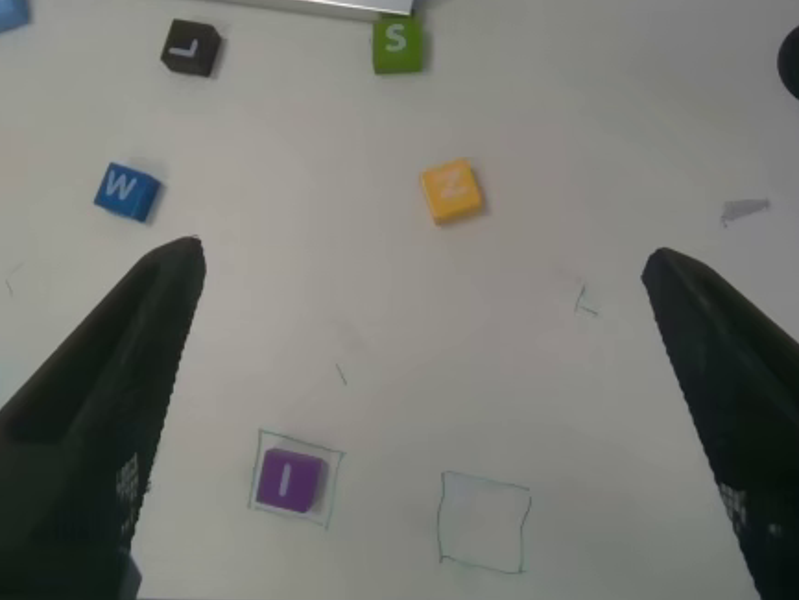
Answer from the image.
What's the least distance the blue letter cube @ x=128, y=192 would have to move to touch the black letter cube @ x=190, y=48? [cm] 7.2
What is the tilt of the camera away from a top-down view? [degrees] 9
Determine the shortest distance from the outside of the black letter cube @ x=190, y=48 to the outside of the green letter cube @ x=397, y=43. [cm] 10.0
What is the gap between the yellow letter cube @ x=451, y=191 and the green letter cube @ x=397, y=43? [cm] 6.6
